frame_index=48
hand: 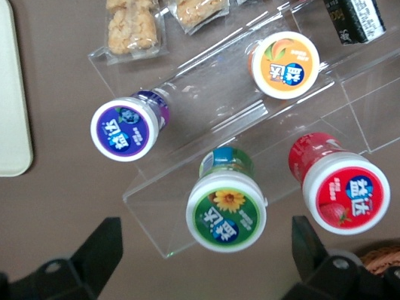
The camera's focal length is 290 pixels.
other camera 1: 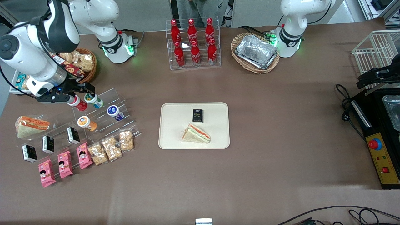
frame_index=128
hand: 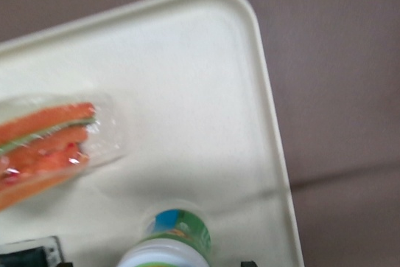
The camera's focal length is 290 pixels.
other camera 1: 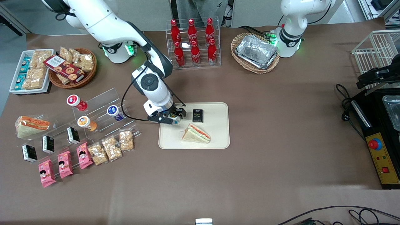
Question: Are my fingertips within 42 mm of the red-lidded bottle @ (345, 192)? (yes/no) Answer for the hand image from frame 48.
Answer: No

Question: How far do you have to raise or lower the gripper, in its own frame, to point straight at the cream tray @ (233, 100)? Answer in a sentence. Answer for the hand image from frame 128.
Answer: Move 93 mm up.

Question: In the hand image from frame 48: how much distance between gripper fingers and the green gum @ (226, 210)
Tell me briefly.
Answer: approx 39 mm

